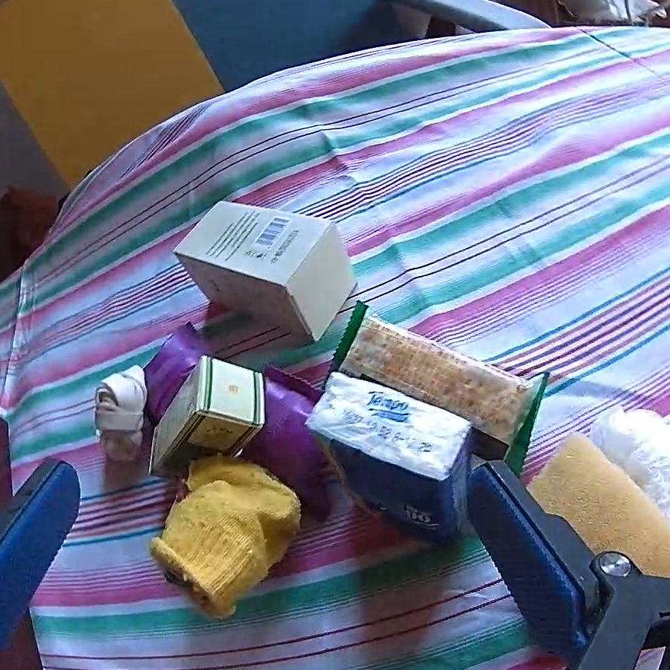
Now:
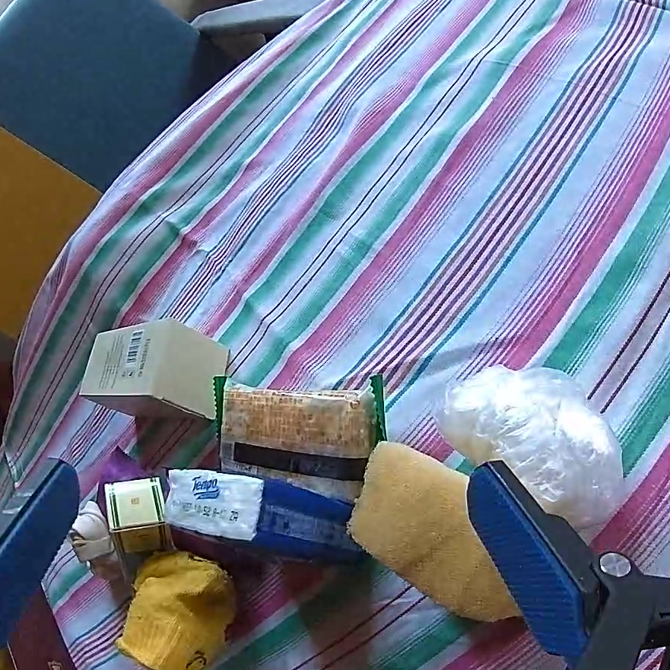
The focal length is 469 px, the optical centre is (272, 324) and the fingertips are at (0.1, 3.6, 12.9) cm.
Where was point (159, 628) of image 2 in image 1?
[226, 545]
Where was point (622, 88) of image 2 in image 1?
out of view
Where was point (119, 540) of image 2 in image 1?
[195, 425]
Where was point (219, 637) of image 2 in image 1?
[263, 574]
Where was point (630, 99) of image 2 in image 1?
out of view
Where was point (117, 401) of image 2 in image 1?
[218, 276]
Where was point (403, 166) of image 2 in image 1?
[586, 208]
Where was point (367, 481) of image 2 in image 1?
[554, 461]
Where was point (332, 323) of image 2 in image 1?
[483, 307]
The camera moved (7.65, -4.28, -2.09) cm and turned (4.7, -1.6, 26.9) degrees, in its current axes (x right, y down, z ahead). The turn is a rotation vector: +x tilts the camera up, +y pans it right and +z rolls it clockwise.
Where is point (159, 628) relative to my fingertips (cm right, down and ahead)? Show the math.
In image 1: (226, 545)
Lens distortion: too large to triangulate
Depth ≈ 16.5 cm
Right of the camera ≈ -4.8 cm
Down from the camera ≈ 13.0 cm
Offset = (right, down, depth) − fingertips = (-4.8, 13.0, 16.5) − (0.1, 3.6, 12.9) = (-4.9, 9.4, 3.6) cm
Between the fingers? no
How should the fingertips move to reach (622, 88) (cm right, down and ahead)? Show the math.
In image 1: out of view, so can't triangulate
Depth ≈ 17.4 cm
Right of the camera ≈ 18.8 cm
Down from the camera ≈ -12.6 cm
Offset = (right, down, depth) − fingertips = (18.8, -12.6, 17.4) − (0.1, 3.6, 12.9) = (18.7, -16.2, 4.5) cm
Between the fingers? no
